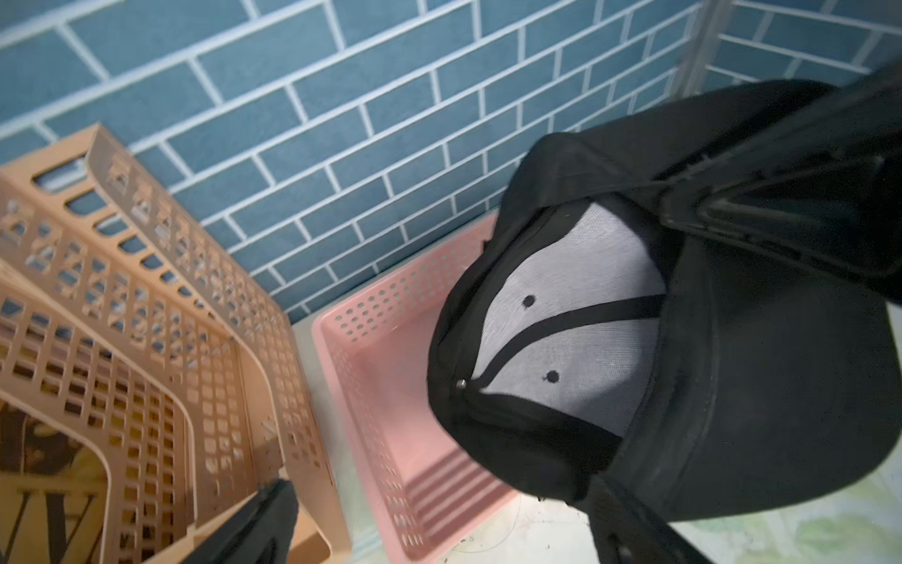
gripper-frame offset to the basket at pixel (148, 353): left: 27.8 cm, down: 8.7 cm, forward: 18.6 cm
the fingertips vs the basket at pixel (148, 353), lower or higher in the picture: lower
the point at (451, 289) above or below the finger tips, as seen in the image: above
